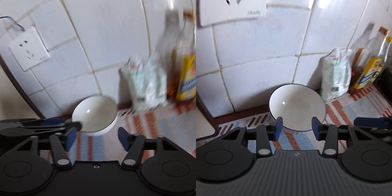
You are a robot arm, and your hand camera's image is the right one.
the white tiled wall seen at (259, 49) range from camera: 16.6 centimetres
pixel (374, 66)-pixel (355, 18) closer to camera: Pixel (355, 18)
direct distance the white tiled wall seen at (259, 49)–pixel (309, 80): 17.1 centimetres
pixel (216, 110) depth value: 21.3 centimetres
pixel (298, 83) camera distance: 29.2 centimetres
